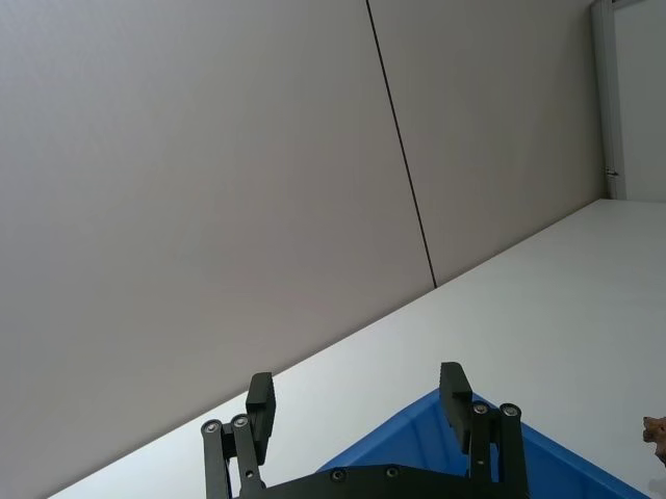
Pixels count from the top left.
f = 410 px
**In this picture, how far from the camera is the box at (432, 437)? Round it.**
33 cm

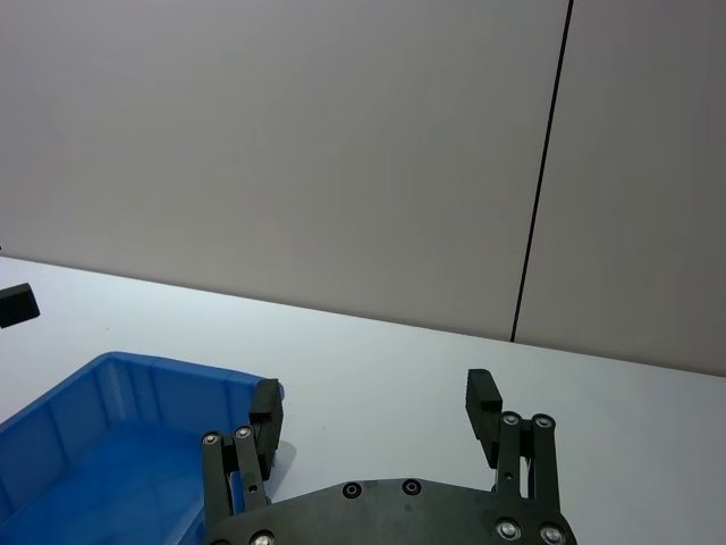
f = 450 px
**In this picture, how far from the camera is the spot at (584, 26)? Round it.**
43 cm

